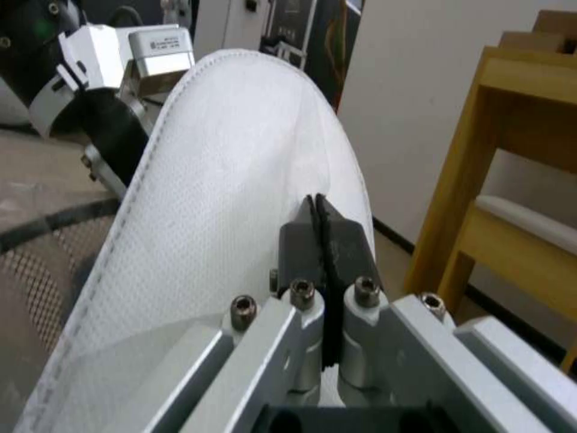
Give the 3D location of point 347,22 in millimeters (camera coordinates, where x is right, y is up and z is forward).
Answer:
(535, 1335, 2680)

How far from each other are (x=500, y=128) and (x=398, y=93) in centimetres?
68.1

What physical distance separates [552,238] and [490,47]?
1.766 ft

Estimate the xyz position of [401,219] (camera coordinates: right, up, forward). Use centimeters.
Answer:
(69.3, -1.2, 180.7)

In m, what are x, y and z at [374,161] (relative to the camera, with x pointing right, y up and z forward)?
(0.573, 0.278, 1.957)

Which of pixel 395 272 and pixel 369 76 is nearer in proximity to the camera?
pixel 395 272

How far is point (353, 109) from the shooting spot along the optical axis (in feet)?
6.930

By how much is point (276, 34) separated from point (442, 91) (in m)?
2.107

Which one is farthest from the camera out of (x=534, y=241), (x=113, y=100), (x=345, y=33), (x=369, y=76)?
(x=345, y=33)

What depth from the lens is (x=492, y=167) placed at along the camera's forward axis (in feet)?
4.621

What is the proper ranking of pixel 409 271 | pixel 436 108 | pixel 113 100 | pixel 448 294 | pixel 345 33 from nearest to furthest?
pixel 113 100
pixel 448 294
pixel 409 271
pixel 436 108
pixel 345 33

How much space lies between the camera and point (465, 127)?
3.632 feet

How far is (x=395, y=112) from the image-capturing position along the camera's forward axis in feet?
6.052

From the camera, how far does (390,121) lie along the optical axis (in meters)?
1.872

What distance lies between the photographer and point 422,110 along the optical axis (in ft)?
5.615

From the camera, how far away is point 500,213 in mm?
880

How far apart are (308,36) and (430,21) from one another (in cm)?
159.4

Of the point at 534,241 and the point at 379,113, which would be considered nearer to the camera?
the point at 534,241

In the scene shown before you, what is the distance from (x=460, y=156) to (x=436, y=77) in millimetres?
666

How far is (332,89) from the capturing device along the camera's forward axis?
107.54 inches

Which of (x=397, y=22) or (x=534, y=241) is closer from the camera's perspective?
(x=534, y=241)

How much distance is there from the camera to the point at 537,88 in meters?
0.919

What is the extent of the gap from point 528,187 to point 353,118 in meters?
1.094
